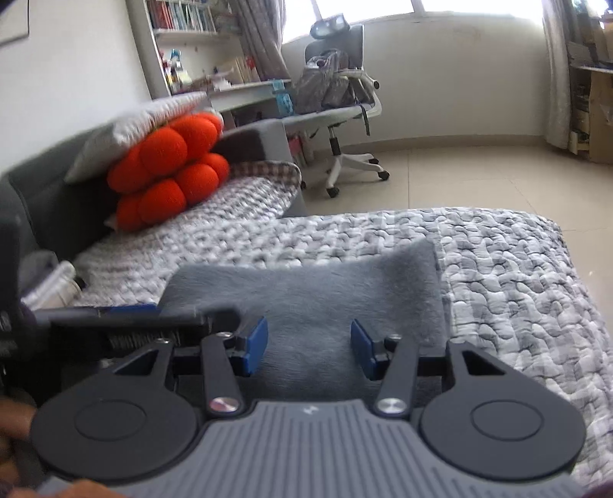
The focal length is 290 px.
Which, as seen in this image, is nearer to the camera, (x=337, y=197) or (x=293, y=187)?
(x=293, y=187)

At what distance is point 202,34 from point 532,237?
2.118 meters

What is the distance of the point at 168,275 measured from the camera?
0.365m

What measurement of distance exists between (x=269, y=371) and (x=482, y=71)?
2.380m

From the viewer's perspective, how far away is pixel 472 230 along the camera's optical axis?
27.9 cm

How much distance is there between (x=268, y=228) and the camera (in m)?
0.418

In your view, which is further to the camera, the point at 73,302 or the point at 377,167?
the point at 377,167

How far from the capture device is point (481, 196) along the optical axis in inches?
47.07

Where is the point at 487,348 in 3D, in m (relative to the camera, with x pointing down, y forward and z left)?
(0.065, 0.160, -0.124)

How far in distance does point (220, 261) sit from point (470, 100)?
87.27 inches

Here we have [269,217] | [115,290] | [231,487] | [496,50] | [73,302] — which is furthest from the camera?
[496,50]

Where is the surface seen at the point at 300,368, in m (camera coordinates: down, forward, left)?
(0.051, 0.120, 0.003)

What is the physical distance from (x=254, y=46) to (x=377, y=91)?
3.398 ft

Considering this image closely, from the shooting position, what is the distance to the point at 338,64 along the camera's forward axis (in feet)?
4.504

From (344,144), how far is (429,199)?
117.3 centimetres

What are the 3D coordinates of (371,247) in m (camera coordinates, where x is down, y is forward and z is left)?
(-0.007, 0.305, -0.070)

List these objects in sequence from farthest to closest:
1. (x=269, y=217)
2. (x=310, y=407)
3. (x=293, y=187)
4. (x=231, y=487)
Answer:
(x=293, y=187), (x=269, y=217), (x=310, y=407), (x=231, y=487)

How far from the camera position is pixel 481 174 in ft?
4.576

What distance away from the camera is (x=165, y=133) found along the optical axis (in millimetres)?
615

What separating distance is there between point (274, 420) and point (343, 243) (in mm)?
286

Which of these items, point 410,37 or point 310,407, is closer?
point 310,407

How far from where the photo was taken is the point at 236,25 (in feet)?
5.429

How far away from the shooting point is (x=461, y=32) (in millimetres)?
1382
